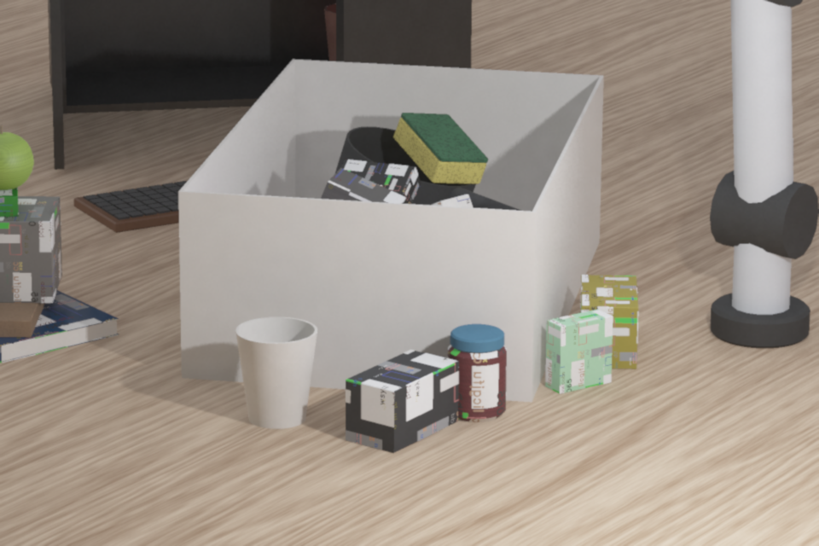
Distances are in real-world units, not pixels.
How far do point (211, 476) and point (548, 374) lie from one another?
45.5 cm

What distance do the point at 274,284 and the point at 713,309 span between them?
0.545 meters

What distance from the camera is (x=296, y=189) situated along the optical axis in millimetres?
4309

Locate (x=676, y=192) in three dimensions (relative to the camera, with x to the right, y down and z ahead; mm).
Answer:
(358, -108, 4474)

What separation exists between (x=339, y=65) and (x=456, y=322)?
66.0cm

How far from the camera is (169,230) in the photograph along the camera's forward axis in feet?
14.092

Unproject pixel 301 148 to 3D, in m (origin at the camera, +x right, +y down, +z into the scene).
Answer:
(-0.139, -0.161, 4.290)

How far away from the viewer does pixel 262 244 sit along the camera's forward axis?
145.66 inches

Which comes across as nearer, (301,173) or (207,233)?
(207,233)

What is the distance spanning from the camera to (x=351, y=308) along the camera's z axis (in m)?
3.704

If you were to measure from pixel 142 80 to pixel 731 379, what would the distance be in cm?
147.3

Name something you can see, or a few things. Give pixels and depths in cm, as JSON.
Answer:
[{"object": "jar", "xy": [479, 371], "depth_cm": 361.4}]

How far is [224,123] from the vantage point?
4.788 meters

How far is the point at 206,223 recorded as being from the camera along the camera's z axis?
3704mm

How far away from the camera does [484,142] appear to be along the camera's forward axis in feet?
13.922

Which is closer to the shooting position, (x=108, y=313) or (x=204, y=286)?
(x=204, y=286)

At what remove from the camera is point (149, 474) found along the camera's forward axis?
11.431 feet

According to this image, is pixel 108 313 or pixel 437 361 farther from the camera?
pixel 108 313
